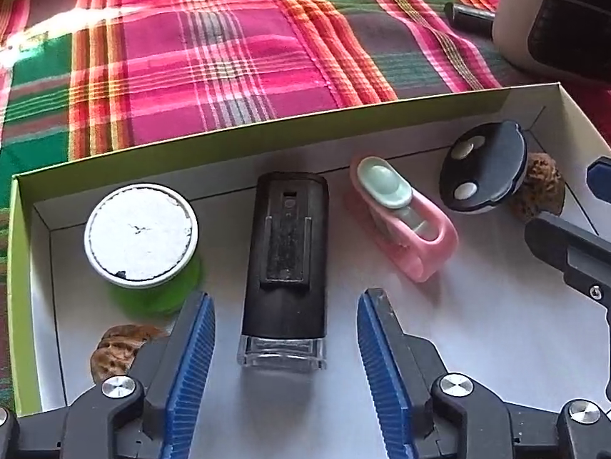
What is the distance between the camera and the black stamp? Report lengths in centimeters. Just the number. 13
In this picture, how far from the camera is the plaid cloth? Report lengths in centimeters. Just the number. 24
